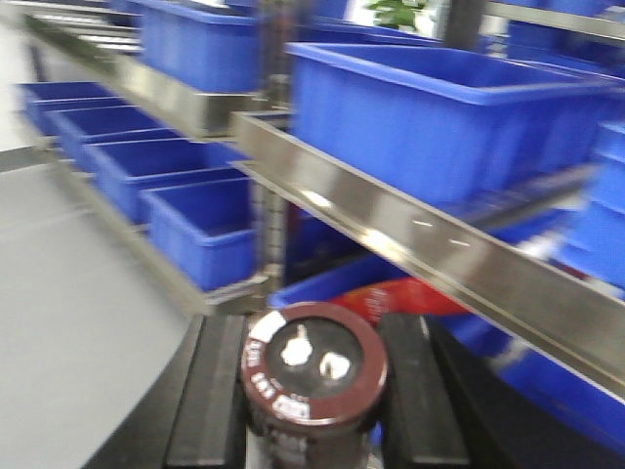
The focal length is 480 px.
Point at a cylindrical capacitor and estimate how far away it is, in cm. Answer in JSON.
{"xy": [314, 376], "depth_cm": 9.9}
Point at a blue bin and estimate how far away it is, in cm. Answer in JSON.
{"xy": [439, 106], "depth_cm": 63.4}
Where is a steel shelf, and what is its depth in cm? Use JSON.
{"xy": [439, 245], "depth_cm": 62.7}
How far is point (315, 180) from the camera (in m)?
0.771
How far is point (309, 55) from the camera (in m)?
0.767
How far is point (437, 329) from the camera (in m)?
0.112
